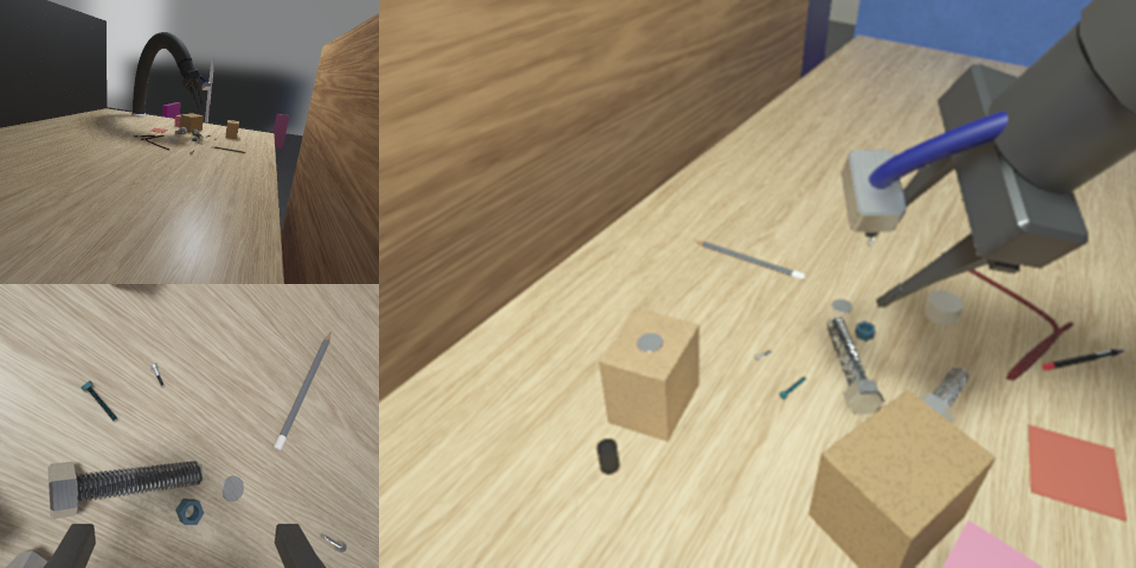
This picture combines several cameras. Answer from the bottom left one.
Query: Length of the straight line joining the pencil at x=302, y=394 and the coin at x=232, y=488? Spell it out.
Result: Twelve centimetres
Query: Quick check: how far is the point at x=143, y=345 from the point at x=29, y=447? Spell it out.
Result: Eleven centimetres
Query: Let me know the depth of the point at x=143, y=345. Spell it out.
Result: Twenty-four centimetres
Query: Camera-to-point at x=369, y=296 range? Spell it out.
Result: Thirty-six centimetres
